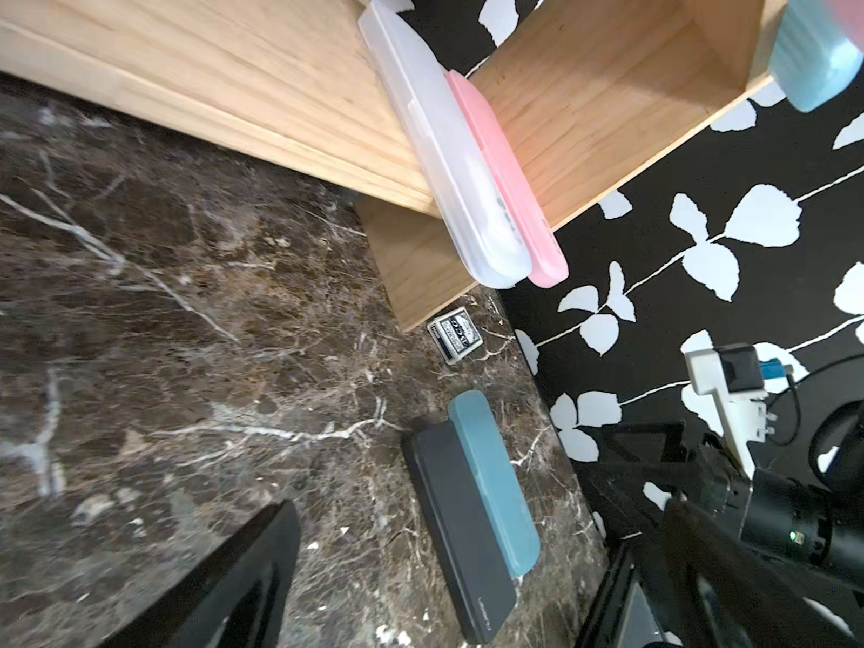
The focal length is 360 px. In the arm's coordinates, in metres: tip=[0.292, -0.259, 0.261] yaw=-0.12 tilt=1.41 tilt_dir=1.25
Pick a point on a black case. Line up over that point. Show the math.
Black case: pixel (471, 559)
Going straight down, the gripper lands at: (148, 641)
Offset right in the image ≈ 0.235 m
Offset up in the image ≈ 0.085 m
Image right, in the arm's axes = (cos(yaw), sin(yaw)) = (cos(-0.12), sin(-0.12)) = (0.993, -0.120)
Image up, in the arm's axes = (-sin(yaw), cos(yaw)) = (0.120, 0.993)
Move = offset right × image right + offset up × image up = 0.235 × (0.993, -0.120) + 0.085 × (0.120, 0.993) = (0.244, 0.056) m
Target = tip + move = (0.292, -0.259) + (0.244, 0.056) = (0.536, -0.203) m
Distance to move = √(0.244² + 0.056²) = 0.250 m
Lined up before moving (within 0.02 m)? 0.250 ≥ 0.02, so no
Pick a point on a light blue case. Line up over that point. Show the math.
Light blue case: pixel (471, 417)
Going straight down, the gripper lands at: (148, 641)
Offset right in the image ≈ 0.233 m
Offset up in the image ≈ 0.245 m
Image right, in the arm's axes = (cos(yaw), sin(yaw)) = (cos(-0.12), sin(-0.12)) = (0.993, -0.120)
Image up, in the arm's axes = (-sin(yaw), cos(yaw)) = (0.120, 0.993)
Move = offset right × image right + offset up × image up = 0.233 × (0.993, -0.120) + 0.245 × (0.120, 0.993) = (0.261, 0.215) m
Target = tip + move = (0.292, -0.259) + (0.261, 0.215) = (0.553, -0.044) m
Distance to move = √(0.261² + 0.215²) = 0.338 m
Lined up before moving (within 0.02 m)? 0.338 ≥ 0.02, so no
